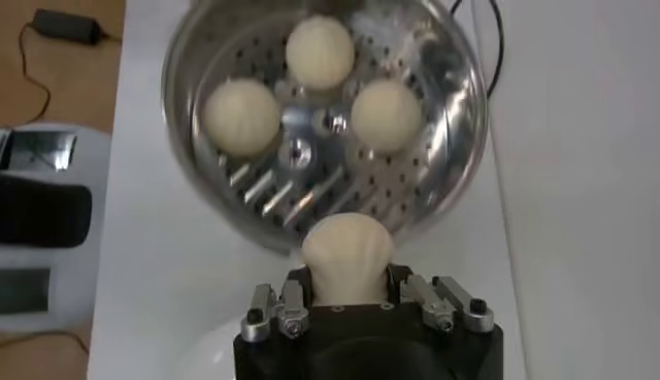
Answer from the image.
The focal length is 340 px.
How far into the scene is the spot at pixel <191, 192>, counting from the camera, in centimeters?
49.1 cm
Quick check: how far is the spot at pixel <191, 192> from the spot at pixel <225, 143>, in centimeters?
19.1 cm
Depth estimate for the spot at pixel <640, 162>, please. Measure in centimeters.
61.0 cm
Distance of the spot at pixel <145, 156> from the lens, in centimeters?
48.9 cm
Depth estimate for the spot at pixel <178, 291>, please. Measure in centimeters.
45.9 cm
